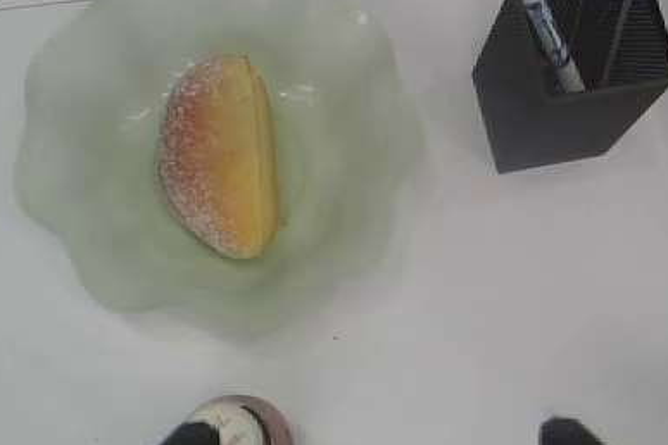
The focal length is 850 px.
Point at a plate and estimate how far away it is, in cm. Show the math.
Position in the image: (102, 80)
Opposite edges: (26, 109), (409, 175)
Span in the image = √((409 - 26)² + (175 - 109)²) = 389 px
Physical span ≈ 21.0 cm
Distance = focal length × physical span / span in the image = 850 × 21.0 / 389 = 45.9 cm
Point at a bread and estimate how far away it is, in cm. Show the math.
Position in the image: (216, 166)
Opposite edges: (210, 59), (224, 254)
Span in the image = √((224 - 210)² + (254 - 59)²) = 196 px
Physical span ≈ 10.9 cm
Distance = focal length × physical span / span in the image = 850 × 10.9 / 196 = 47.3 cm
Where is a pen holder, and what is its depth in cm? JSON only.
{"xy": [539, 123], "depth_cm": 45.5}
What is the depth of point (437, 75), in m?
0.546
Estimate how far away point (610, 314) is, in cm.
50.9
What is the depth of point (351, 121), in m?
0.508
